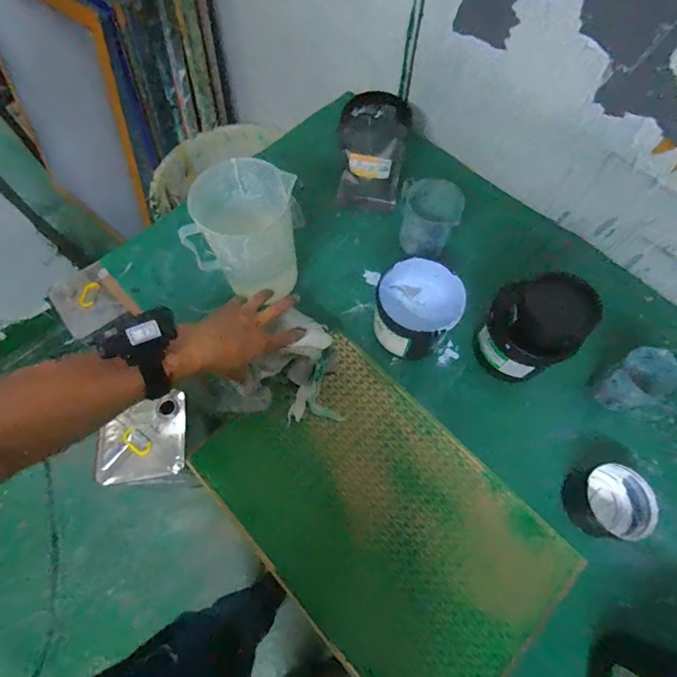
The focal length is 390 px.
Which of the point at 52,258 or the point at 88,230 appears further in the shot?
the point at 88,230

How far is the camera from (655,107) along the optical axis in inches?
20.94

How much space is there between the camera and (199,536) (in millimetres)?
1287

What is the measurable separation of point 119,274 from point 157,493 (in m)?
0.899

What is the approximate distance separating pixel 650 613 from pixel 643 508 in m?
0.135

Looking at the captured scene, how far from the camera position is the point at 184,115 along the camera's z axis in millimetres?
1289

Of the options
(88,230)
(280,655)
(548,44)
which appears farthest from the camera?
(88,230)

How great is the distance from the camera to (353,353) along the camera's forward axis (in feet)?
2.092

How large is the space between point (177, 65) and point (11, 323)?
3.577ft

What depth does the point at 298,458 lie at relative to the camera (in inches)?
22.76

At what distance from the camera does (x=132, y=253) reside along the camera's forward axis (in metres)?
0.720

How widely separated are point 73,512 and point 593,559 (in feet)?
4.729

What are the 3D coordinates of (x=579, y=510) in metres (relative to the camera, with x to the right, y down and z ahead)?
(0.331, 0.236, 0.537)

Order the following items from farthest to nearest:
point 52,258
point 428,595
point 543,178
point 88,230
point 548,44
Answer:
point 88,230, point 52,258, point 543,178, point 548,44, point 428,595

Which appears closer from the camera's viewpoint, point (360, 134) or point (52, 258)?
point (360, 134)

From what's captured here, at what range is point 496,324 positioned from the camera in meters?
0.551

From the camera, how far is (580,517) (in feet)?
1.757

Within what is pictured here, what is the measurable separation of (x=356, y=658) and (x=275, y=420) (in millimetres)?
311

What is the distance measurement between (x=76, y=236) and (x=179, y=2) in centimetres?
130.6

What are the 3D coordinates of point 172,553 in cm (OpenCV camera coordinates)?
(-53.6, 69.5, 126.4)

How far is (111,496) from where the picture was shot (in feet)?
4.253

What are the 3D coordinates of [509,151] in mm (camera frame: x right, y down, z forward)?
(324, -356, 743)

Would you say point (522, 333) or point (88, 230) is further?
point (88, 230)
